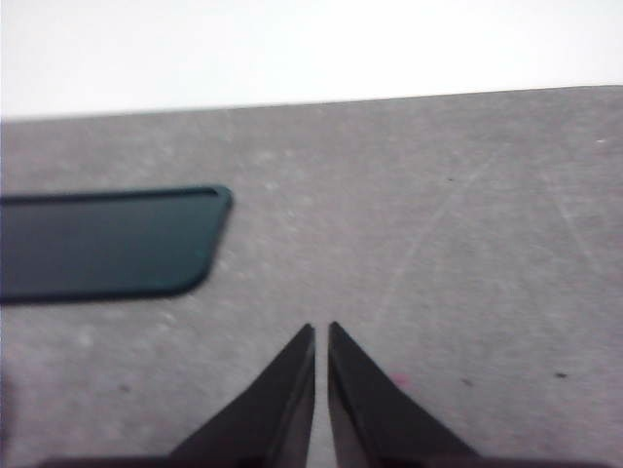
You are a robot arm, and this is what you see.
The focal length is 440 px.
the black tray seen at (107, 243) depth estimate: 379 millimeters.
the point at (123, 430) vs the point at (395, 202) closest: The point at (123, 430).
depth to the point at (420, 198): 423 millimeters.
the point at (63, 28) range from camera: 640 millimeters.
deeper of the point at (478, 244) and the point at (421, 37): The point at (421, 37).
